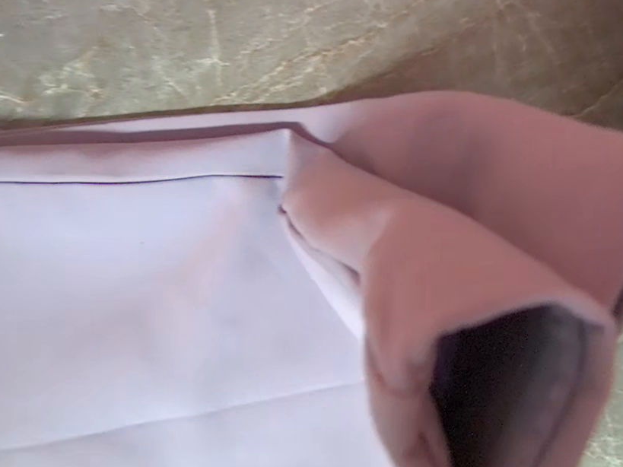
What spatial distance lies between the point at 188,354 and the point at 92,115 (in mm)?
118

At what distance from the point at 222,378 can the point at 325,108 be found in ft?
0.37

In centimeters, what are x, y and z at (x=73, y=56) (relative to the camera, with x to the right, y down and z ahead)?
(-10.5, -7.7, 27.8)

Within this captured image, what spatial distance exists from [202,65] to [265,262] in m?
0.09

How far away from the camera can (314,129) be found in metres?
0.23

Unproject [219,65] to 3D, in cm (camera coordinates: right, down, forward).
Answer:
(-3.8, -7.2, 25.4)

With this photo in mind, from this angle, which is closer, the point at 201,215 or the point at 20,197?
the point at 201,215

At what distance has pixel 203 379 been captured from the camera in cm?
22.4

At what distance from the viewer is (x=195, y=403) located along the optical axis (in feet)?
0.74

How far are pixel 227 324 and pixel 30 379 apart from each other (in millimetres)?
86

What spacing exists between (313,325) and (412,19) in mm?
131

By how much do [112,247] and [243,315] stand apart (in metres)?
0.07

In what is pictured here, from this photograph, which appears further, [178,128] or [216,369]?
[178,128]

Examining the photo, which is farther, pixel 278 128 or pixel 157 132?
pixel 157 132

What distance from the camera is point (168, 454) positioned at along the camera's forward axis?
0.745ft

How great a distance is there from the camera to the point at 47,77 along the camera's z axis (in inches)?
11.10

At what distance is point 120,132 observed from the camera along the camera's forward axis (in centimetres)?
26.6

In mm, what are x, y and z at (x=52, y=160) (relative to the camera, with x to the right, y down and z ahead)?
(-107, -30, 262)

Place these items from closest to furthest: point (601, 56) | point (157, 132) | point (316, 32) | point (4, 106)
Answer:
point (601, 56), point (316, 32), point (157, 132), point (4, 106)

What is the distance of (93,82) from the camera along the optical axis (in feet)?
0.90

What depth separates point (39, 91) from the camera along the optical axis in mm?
283

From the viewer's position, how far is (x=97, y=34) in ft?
0.90

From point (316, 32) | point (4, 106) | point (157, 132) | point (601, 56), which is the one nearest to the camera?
point (601, 56)
